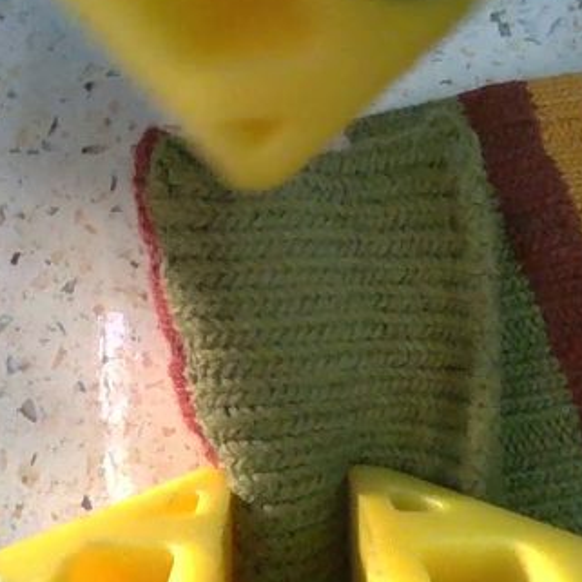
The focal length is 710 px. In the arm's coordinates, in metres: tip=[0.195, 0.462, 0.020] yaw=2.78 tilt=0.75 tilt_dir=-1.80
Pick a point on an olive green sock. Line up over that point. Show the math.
Olive green sock: at (339, 289)
Going straight down, the gripper lands at: (296, 504)
Gap right in the picture ≈ 0.007 m
Gap up in the picture ≈ 0.026 m
Picture right, in the arm's axes = (cos(yaw), sin(yaw)) = (cos(2.78), sin(2.78)) = (-0.935, 0.354)
Picture up, in the arm's axes = (-sin(yaw), cos(yaw)) = (-0.354, -0.935)
Move = gap right × picture right + gap up × picture up = 0.007 × (-0.935, 0.354) + 0.026 × (-0.354, -0.935) = (-0.016, -0.022) m
Goal = tip + move = (0.195, 0.462) + (-0.016, -0.022) = (0.179, 0.440) m
Distance to move = √((-0.016)² + (-0.022)²) = 0.027 m
Lined up to begin with (within 0.02 m)? 0.027 ≥ 0.02, so no
